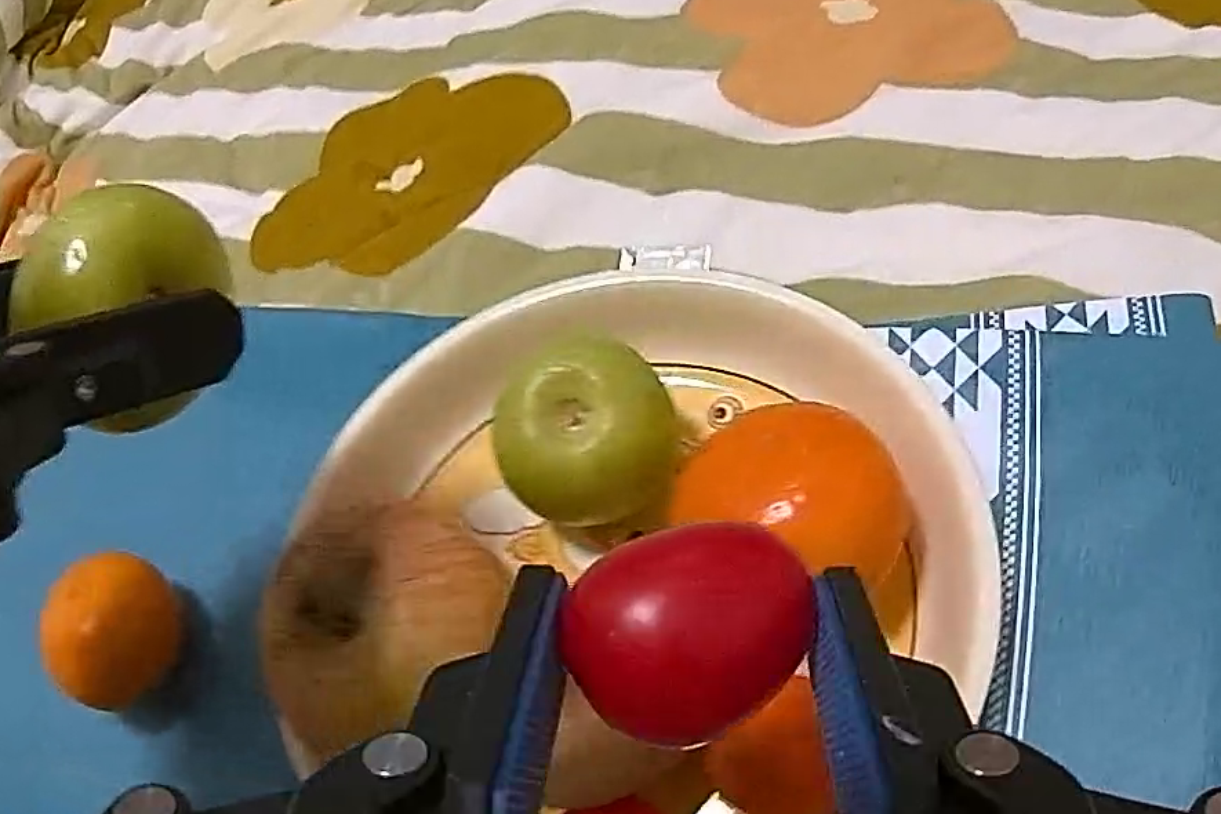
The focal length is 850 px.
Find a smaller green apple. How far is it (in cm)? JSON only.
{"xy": [585, 450], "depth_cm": 21.7}
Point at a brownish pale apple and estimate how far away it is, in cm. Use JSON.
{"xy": [378, 627], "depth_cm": 17.6}
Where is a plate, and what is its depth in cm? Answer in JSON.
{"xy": [958, 489], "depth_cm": 20.5}
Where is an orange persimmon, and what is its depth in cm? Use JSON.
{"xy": [799, 495], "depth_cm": 19.1}
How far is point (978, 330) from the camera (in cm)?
26.5
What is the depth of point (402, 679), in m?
0.171
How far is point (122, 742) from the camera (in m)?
0.238
